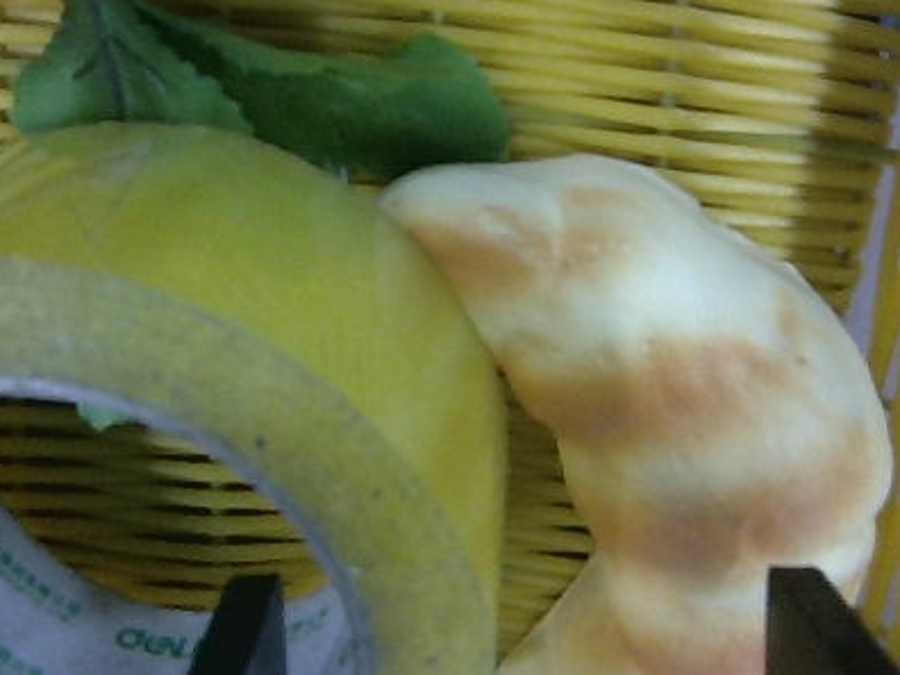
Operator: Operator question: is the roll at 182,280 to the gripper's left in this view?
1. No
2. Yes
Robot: 2
